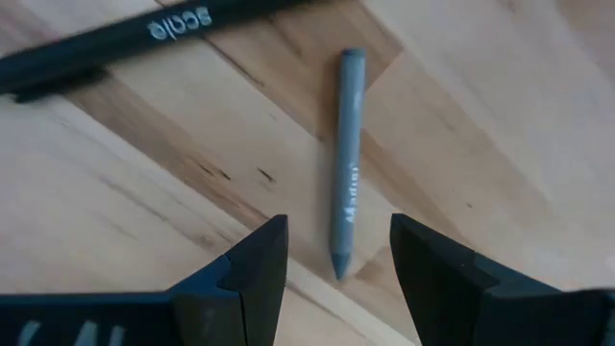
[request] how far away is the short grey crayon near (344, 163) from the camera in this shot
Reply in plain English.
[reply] Estimated at 4.5 in.
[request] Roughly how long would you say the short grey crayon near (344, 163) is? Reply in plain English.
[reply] It measures roughly 3.5 in.
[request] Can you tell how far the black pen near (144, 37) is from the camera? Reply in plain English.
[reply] It's about 3.7 in away.
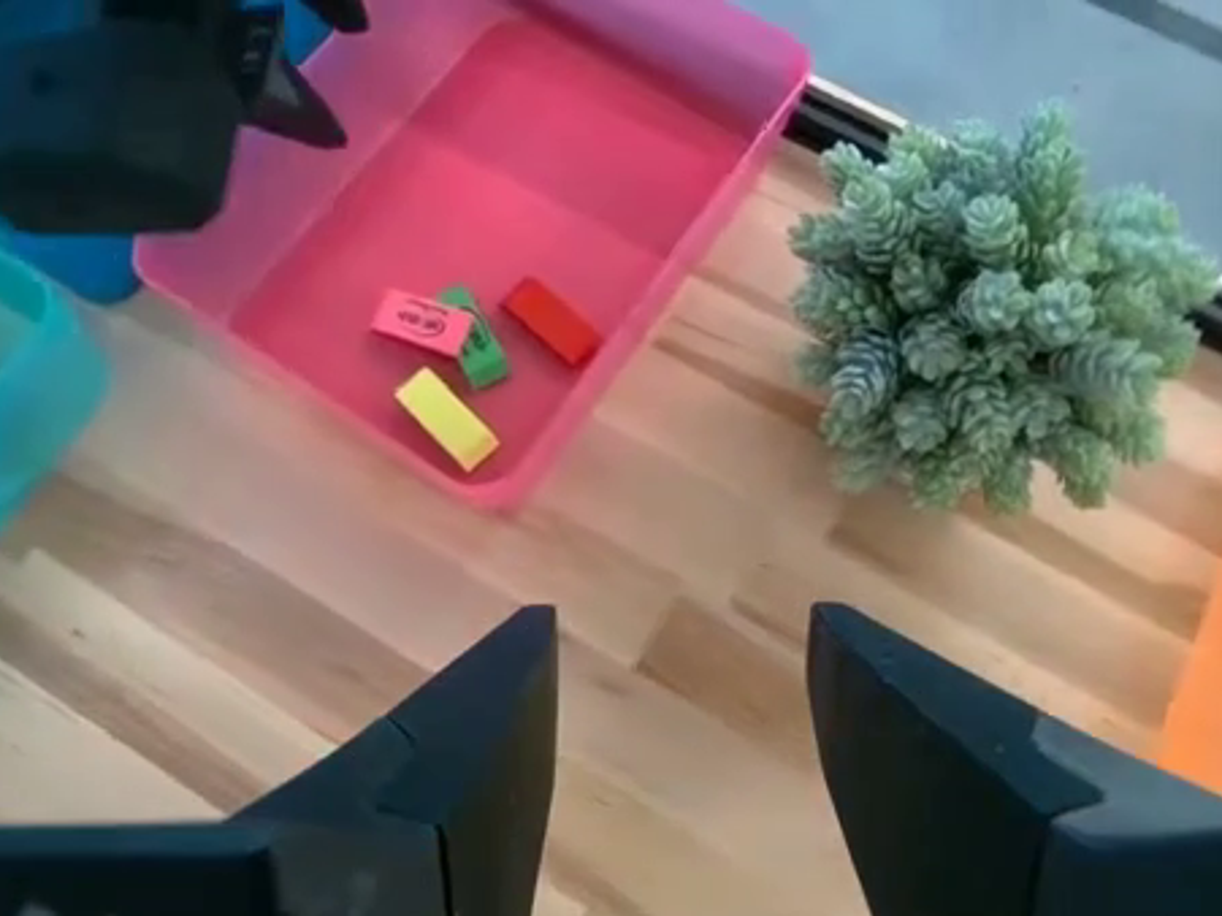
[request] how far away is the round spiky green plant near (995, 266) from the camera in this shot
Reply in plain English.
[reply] Estimated at 11.4 in.
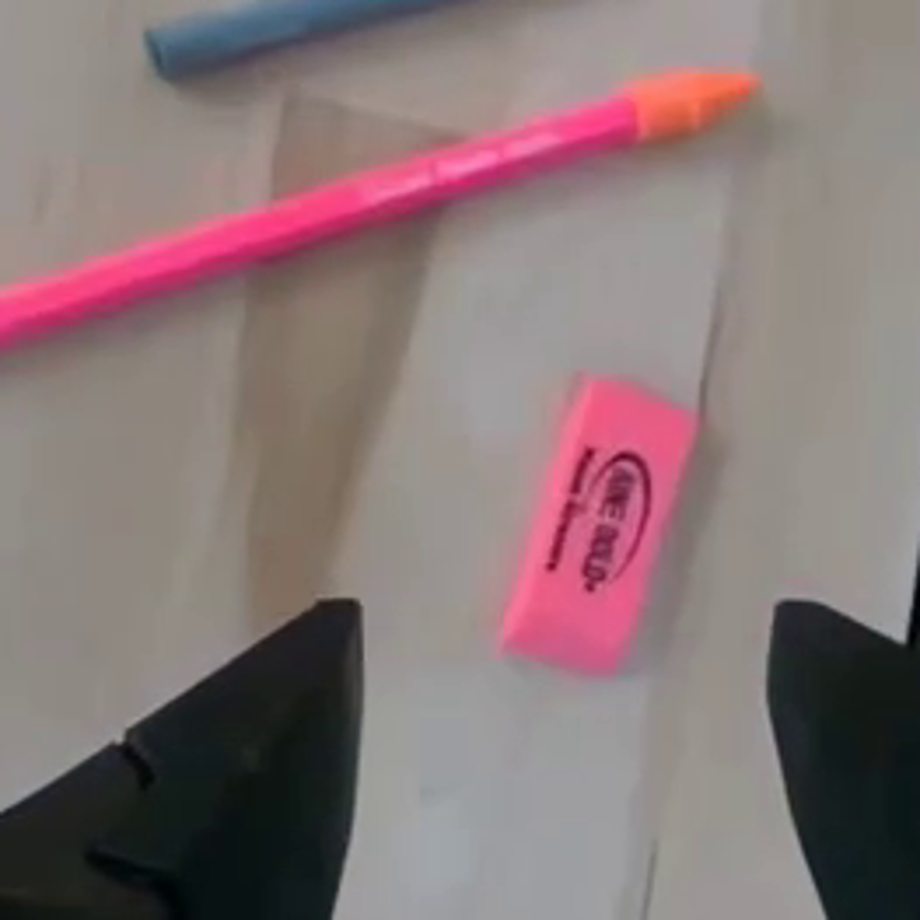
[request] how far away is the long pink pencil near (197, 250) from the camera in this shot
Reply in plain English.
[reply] Estimated at 7.2 in.
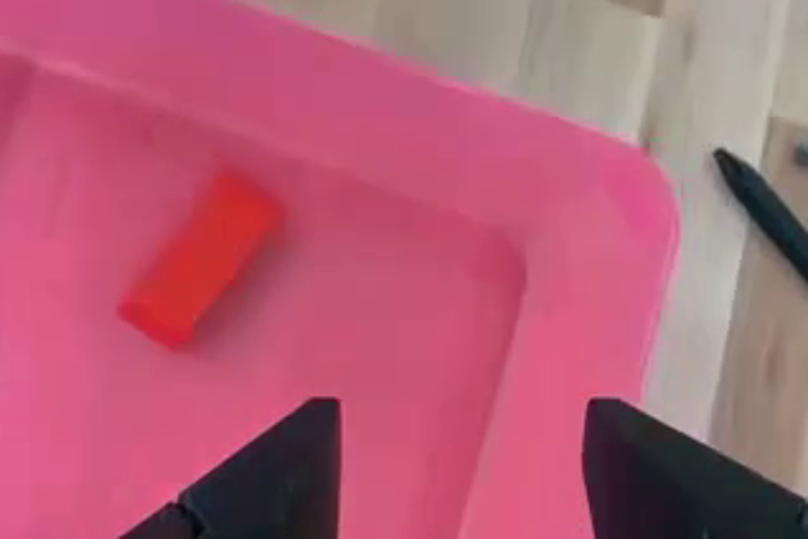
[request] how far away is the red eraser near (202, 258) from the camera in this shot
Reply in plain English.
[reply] Estimated at 8.9 in.
